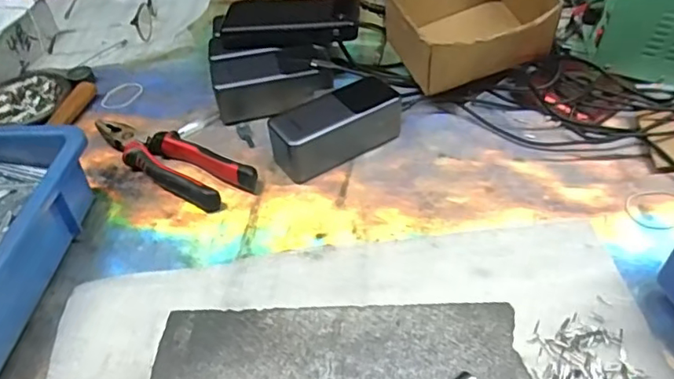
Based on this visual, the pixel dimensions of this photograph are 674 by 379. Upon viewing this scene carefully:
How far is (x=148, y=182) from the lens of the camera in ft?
1.871

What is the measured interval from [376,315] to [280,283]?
11.7 cm

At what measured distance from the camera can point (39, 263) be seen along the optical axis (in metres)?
0.467

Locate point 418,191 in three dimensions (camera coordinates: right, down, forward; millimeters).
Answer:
(76, 2, 533)

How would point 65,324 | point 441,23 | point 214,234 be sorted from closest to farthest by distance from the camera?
point 65,324, point 214,234, point 441,23

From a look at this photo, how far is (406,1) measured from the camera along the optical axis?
63.2 cm

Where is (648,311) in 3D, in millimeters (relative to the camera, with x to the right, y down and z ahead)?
(232, 91, 423)

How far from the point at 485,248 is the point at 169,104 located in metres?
0.407

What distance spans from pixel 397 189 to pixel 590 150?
0.635 feet

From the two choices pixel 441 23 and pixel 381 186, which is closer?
pixel 381 186

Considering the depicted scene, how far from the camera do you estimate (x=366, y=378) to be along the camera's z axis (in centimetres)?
34.1

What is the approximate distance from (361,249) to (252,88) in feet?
0.757

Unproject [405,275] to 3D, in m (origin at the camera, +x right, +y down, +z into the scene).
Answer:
(0.056, 0.070, 0.462)

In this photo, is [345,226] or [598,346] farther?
[345,226]

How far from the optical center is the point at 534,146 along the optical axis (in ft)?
1.848

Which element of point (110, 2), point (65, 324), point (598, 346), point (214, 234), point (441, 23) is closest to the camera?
point (598, 346)

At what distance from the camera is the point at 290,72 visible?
60.4 cm

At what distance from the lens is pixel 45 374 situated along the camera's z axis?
1.394 ft

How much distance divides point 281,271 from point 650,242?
11.96 inches

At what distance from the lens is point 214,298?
0.456 m

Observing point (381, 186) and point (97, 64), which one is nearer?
point (381, 186)

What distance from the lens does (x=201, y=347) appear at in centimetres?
36.6

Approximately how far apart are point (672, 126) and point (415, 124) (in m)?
0.245
